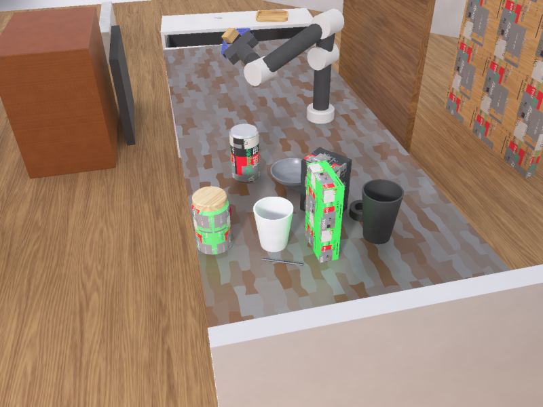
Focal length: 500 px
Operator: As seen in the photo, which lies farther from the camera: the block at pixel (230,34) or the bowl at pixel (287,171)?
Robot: The block
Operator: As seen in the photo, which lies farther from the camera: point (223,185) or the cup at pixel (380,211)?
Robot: Point (223,185)
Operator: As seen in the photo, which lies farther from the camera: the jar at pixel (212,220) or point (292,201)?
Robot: Point (292,201)
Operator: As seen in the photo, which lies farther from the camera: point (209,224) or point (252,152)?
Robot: Point (252,152)
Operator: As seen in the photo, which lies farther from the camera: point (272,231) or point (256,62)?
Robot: Point (256,62)
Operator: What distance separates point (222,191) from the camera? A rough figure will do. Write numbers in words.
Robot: Ninety-four centimetres
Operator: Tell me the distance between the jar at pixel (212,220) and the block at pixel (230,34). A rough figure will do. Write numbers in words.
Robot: Seventy-seven centimetres
